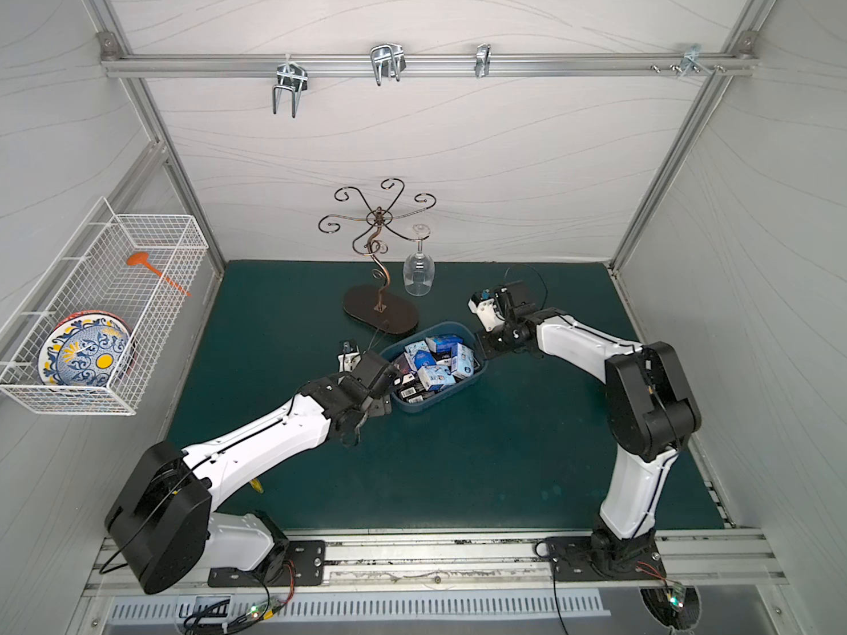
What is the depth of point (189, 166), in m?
1.006
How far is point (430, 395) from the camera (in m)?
0.910
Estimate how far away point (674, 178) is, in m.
1.021
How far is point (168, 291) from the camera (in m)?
0.691
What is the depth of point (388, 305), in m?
1.120
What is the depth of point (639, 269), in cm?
120.1
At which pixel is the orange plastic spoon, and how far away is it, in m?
(139, 258), 0.794 m
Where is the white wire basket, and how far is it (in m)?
(96, 330), 0.631 m
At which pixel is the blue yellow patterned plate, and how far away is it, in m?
(83, 348), 0.632 m
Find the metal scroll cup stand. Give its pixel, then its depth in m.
(382, 307), 1.111 m
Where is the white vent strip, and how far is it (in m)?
(295, 606), 0.714 m
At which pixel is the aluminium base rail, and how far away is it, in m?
(376, 559), 0.761 m
